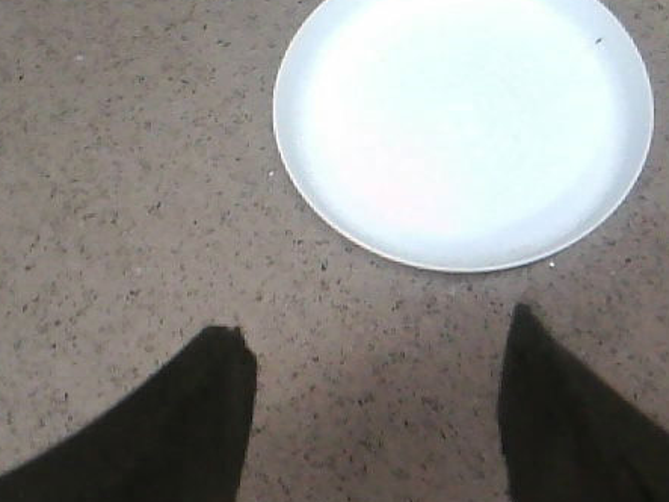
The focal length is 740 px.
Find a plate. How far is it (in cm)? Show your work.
Position in the image: (464, 108)
Endpoints: (274, 111), (651, 111)
Apparent size = 651 - 274 = 377 px
True size ≈ 18.3 cm
Depth = focal length × true size / apparent size = 740 × 18.3 / 377 = 35.9 cm
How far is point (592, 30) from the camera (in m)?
0.384
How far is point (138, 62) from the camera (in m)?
0.409
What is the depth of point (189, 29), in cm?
41.7
